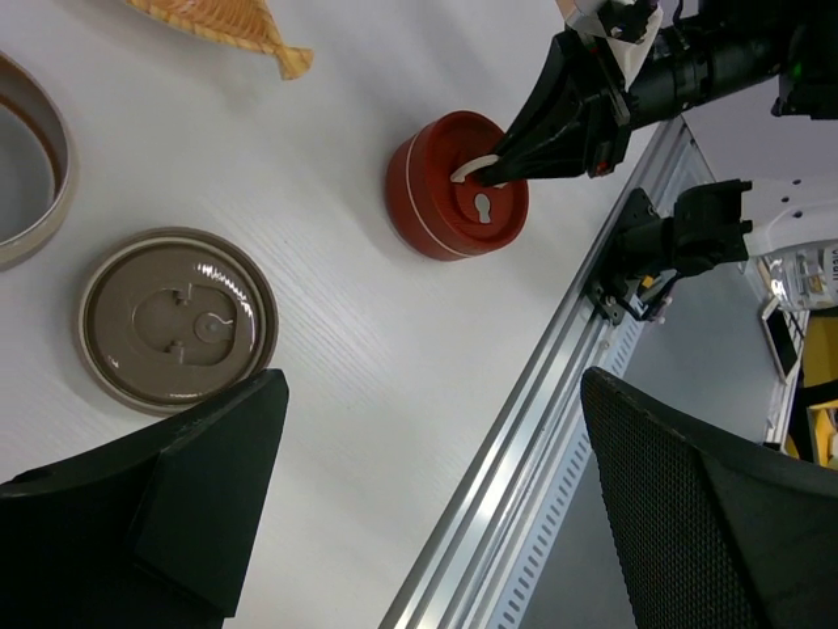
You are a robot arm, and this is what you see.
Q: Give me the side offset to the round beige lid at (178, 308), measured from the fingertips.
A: Left 157 mm
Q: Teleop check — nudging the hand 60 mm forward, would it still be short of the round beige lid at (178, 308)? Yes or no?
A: Yes
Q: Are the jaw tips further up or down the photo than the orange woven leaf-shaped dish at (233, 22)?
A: Down
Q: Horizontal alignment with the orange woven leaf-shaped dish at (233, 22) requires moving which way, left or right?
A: Left
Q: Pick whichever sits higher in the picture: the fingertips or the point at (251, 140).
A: The point at (251, 140)
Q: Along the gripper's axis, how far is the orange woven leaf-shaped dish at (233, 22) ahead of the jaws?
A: 281 mm
